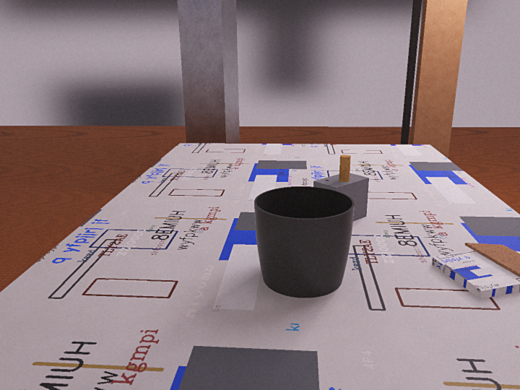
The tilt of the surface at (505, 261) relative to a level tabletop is 9°.
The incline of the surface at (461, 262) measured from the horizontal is 0°.
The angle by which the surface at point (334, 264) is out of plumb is 7°.
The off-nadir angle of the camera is 71°.
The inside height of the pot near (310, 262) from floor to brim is 0.10m.
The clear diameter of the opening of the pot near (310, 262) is 0.12m.
